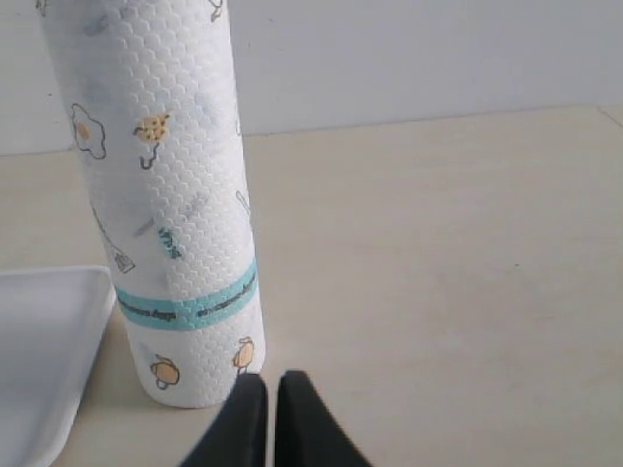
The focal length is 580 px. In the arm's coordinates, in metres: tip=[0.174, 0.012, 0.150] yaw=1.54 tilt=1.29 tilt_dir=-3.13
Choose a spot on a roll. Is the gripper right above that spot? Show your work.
Roll: at (143, 67)
Going straight down, the gripper lands: below the image
Offset right in the image ≈ -0.051 m
Offset up in the image ≈ 0.160 m
Image right, in the arm's axes = (cos(yaw), sin(yaw)) = (cos(1.54), sin(1.54)) = (0.031, 1.000)
Image up, in the arm's axes = (-sin(yaw), cos(yaw)) = (-1.000, 0.031)
Move = offset right × image right + offset up × image up = -0.051 × (0.031, 1.000) + 0.160 × (-1.000, 0.031) = (-0.162, -0.046) m
Goal = tip + move = (0.174, 0.012) + (-0.162, -0.046) = (0.012, -0.034) m
Length of the move = √((-0.162)² + (-0.046)²) = 0.168 m
Lined up (within 0.02 m)? 0.168 ≥ 0.02, so no
